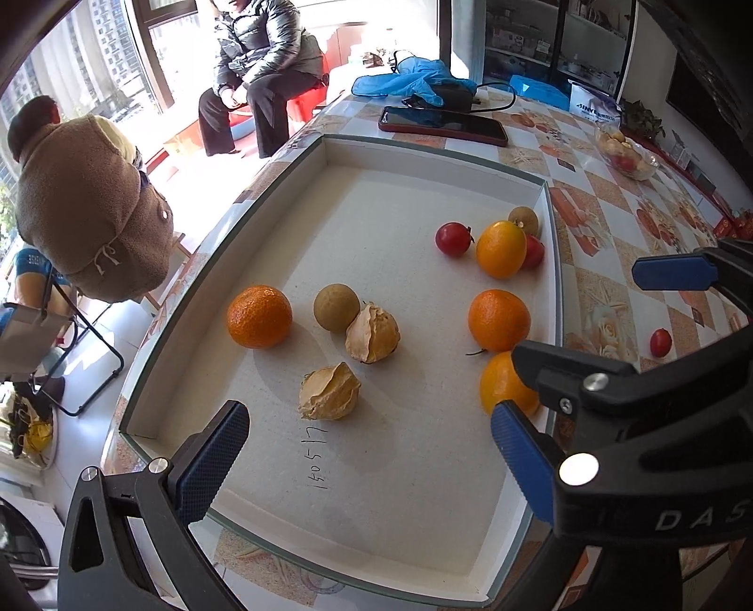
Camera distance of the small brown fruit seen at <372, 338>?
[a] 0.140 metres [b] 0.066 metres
[a]
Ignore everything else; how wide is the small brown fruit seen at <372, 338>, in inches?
1.0 inches.
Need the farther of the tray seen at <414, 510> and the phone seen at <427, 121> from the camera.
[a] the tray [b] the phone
[b]
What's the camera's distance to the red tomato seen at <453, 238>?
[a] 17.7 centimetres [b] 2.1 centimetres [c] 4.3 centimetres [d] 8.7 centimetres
[a]
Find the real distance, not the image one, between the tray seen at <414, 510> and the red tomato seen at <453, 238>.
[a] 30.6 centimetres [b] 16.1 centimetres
[b]
